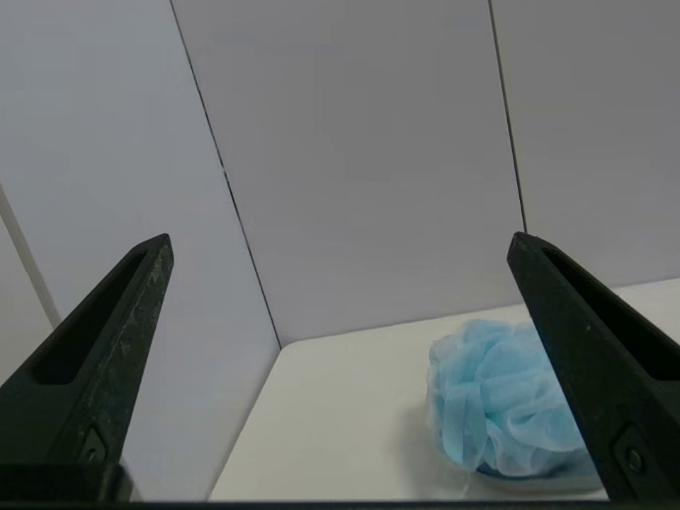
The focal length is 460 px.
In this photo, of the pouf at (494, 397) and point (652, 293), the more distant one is point (652, 293).
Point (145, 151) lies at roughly 19.1 in from the camera.
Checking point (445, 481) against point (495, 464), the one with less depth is point (495, 464).
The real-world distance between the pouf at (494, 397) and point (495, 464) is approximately 2.0 in.
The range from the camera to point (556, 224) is 25.4 in.
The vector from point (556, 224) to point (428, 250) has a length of 6.8 in.
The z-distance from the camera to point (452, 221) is 26.0 in.
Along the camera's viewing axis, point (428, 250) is 26.7 in out.
